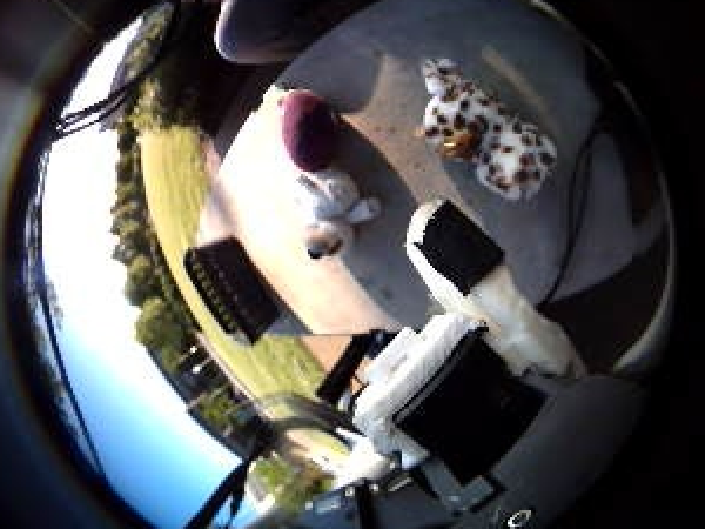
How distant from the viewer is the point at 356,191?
0.243m

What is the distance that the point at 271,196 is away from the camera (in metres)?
0.355

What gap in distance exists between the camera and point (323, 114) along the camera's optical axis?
180 millimetres

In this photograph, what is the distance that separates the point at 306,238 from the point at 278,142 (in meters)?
0.222

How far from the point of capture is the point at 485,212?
0.197 meters

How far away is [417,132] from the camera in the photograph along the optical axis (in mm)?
191

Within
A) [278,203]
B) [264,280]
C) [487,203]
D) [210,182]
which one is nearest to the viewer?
[487,203]

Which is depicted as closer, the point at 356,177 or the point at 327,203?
the point at 327,203

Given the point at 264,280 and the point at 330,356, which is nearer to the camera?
the point at 264,280

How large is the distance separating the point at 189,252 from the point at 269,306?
322 mm

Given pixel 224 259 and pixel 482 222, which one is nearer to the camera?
pixel 482 222

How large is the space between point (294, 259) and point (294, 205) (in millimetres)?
128

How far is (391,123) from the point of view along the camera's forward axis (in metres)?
0.199

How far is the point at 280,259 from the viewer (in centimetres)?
42.8

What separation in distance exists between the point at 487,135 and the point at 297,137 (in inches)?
8.30

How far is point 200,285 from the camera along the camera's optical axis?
22.02 inches

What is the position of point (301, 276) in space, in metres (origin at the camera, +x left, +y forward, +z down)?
(0.121, 0.417, 0.029)

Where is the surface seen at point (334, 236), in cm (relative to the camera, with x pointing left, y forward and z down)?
(2.5, 24.7, -4.0)

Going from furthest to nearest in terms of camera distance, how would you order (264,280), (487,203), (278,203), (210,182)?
(210,182)
(264,280)
(278,203)
(487,203)

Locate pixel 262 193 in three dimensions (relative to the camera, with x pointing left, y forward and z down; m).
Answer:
(0.209, 0.366, -0.163)

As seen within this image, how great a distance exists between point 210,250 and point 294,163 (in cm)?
36.9

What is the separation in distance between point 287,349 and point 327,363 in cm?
60.6

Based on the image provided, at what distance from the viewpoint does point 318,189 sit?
22.5cm
